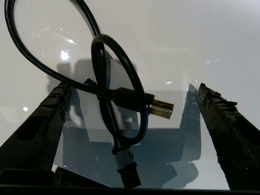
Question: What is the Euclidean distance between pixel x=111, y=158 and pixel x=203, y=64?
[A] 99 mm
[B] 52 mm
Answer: [A] 99 mm

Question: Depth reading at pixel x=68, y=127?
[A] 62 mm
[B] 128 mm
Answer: [B] 128 mm

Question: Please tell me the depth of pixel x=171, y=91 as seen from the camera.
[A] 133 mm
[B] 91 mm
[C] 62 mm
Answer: [A] 133 mm

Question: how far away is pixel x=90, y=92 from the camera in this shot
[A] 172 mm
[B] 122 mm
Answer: [B] 122 mm

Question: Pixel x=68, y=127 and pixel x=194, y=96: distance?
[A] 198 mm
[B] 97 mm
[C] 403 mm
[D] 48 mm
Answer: [B] 97 mm

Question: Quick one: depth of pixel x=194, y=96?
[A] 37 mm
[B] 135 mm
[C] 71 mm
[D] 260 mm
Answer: [B] 135 mm

